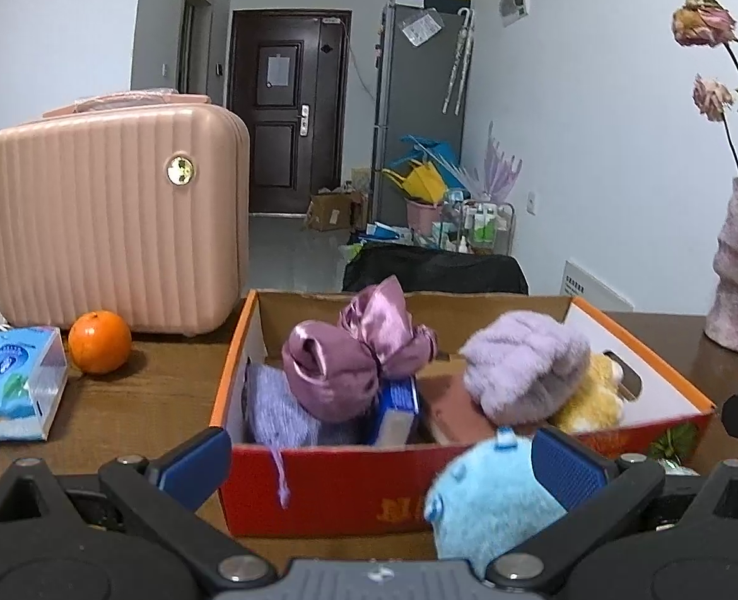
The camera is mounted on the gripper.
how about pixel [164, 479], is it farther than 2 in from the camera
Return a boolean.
True
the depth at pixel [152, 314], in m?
It's 0.446 m away.
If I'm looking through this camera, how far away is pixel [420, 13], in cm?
Looks like 257.8 cm.
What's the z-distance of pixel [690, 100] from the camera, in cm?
About 85.1 cm from the camera.
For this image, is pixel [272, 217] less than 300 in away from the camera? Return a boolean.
True
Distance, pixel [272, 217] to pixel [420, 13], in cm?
About 265.9 cm, straight-line.
